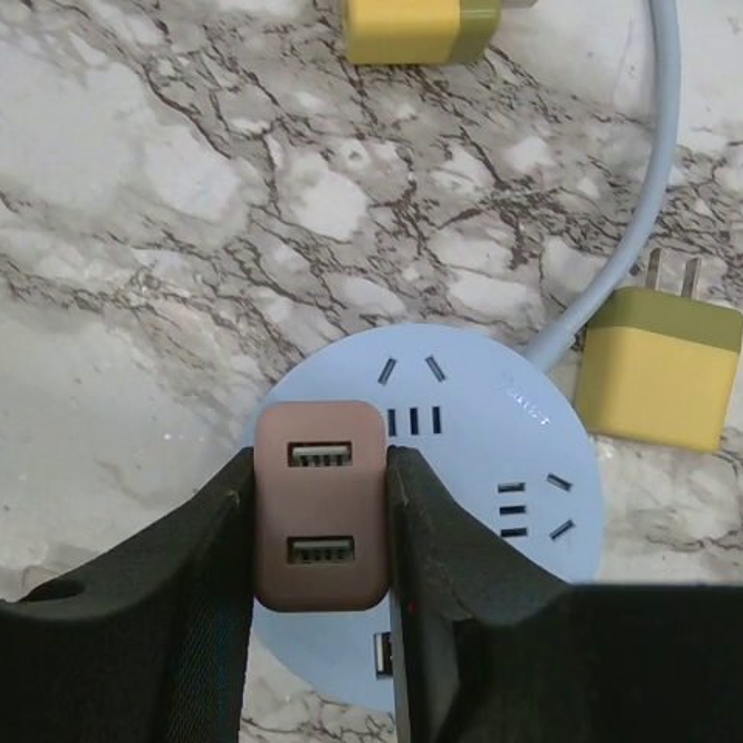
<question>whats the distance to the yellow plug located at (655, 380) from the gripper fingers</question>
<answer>The gap between the jaw tips and the yellow plug located at (655, 380) is about 110mm.</answer>
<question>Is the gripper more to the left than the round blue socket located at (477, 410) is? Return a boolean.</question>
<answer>true</answer>
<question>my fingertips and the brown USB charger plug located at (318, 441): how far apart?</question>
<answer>Measured from the fingertips, the brown USB charger plug located at (318, 441) is 19mm away.</answer>
